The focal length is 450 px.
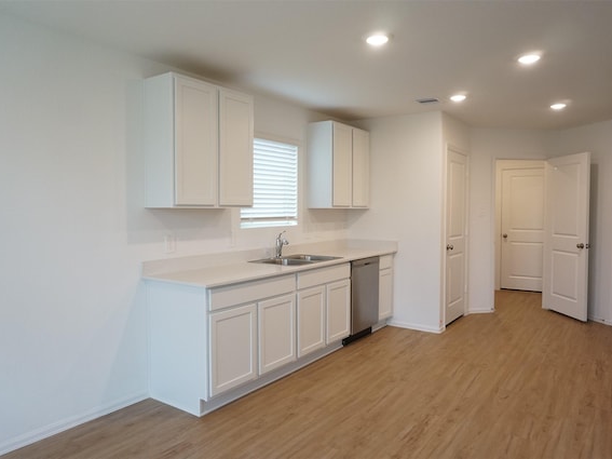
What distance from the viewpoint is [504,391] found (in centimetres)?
337

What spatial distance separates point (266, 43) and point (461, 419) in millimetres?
2746

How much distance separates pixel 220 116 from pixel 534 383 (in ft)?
10.4

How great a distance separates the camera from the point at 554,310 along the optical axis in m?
5.89

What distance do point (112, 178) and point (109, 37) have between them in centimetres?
88

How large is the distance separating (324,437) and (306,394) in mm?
619

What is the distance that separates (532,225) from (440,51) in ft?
17.4

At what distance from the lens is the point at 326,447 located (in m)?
2.57

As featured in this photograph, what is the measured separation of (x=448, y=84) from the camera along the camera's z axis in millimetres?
3780

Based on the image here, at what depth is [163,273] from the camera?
3.22m

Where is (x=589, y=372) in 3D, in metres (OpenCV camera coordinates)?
(2.38, 1.20, 3.78)

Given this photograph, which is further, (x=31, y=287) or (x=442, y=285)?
(x=442, y=285)

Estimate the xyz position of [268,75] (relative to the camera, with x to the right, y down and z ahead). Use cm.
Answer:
(-30, -122, 352)

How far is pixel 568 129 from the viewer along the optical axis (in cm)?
578

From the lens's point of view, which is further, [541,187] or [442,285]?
[541,187]

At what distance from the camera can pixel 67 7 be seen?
7.69ft

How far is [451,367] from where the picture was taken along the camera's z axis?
3.85m

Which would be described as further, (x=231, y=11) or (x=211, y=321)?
(x=211, y=321)

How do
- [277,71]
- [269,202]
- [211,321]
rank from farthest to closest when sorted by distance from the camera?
[269,202], [277,71], [211,321]

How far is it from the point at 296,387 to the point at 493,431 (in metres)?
1.40

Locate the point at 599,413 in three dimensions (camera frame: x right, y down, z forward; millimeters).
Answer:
(1971, 1233, 3021)

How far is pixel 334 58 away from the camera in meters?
3.14

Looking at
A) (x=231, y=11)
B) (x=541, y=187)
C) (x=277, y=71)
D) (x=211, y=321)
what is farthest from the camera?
(x=541, y=187)
